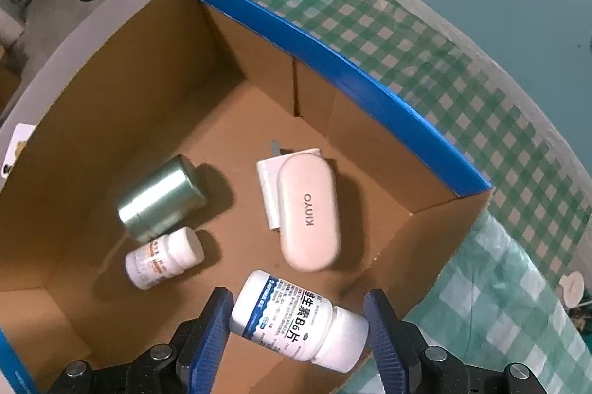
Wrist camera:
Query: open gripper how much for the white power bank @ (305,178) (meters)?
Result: 0.034
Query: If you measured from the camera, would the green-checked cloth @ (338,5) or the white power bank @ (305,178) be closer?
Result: white power bank
